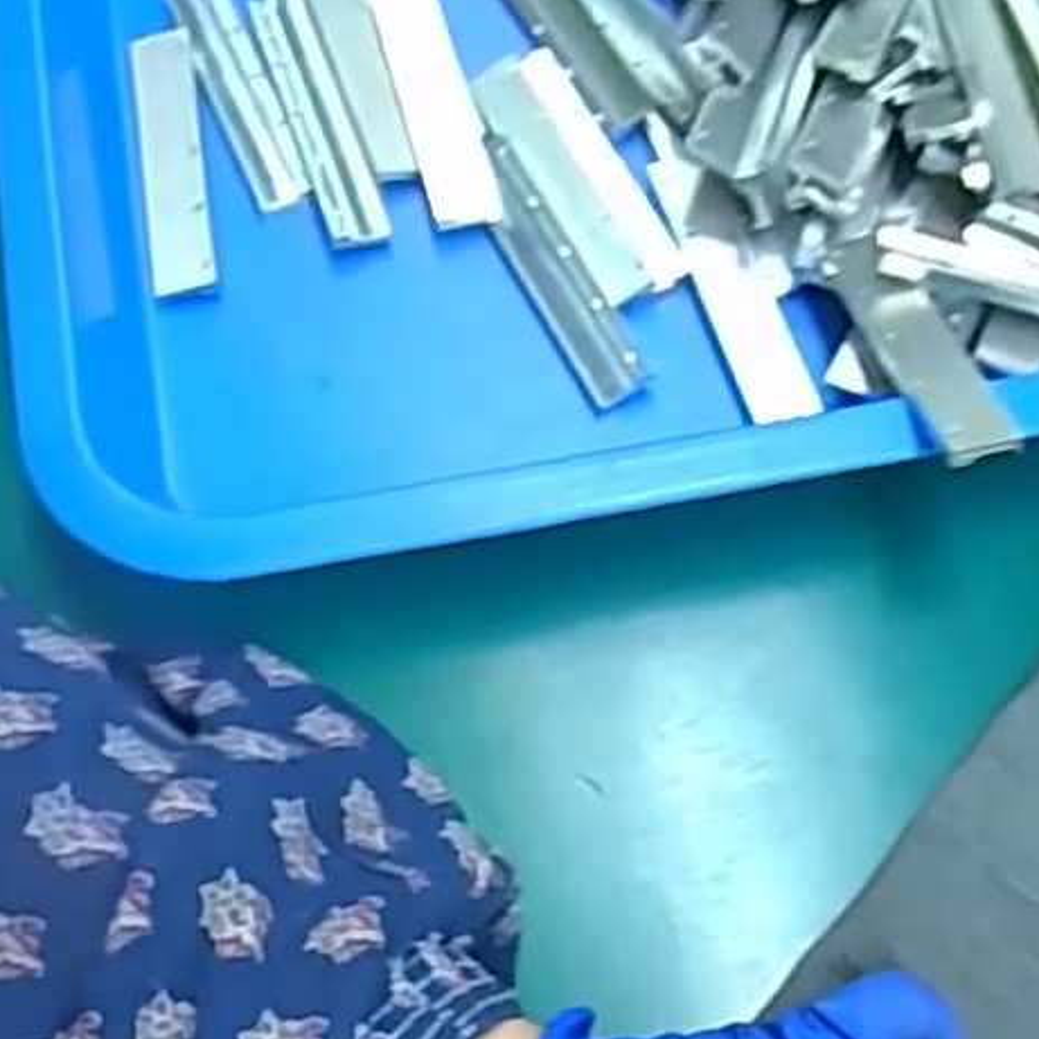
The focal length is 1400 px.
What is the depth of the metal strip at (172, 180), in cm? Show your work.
Edges: (159, 32), (187, 297)
Real size ≈ 7.0 cm
Size in pixels = √((187 − 159)² + (297 − 32)²) = 266 px
Depth = focal length × real size / size in pixels = 1400 × 7.0 / 266 = 36.8 cm
